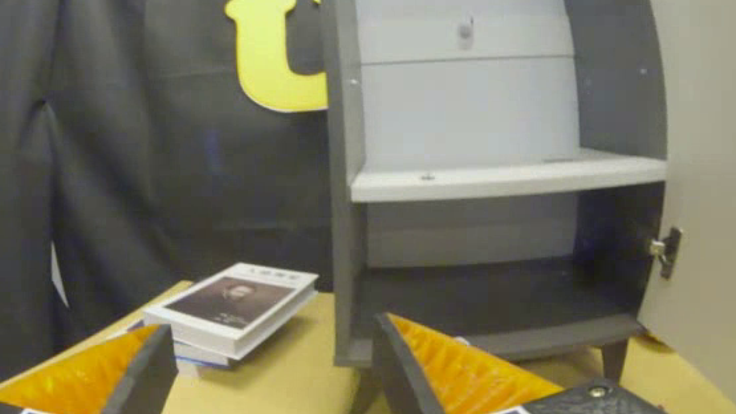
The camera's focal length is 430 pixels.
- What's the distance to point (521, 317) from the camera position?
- ~54.2 centimeters.
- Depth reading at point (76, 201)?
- ~97.3 centimeters.
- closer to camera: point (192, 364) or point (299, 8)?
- Point (192, 364).
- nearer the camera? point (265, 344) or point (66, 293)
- Point (265, 344).
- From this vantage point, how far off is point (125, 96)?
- ~91.9 centimeters.
